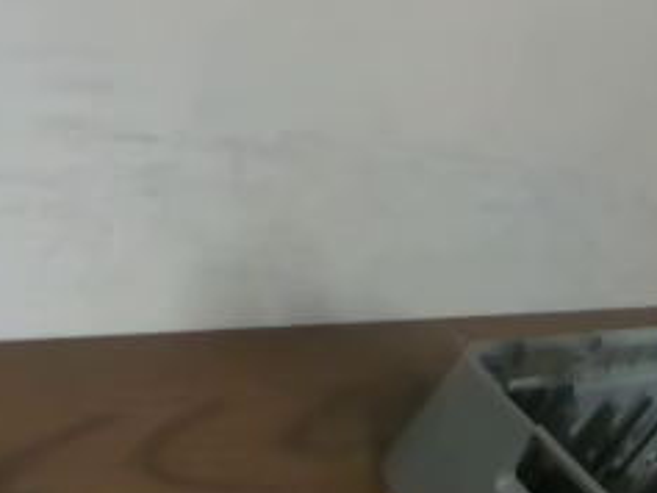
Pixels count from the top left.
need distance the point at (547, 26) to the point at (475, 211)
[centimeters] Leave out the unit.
15.8
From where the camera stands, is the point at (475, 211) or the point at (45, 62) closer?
point at (45, 62)
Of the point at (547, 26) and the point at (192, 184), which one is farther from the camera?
point at (547, 26)
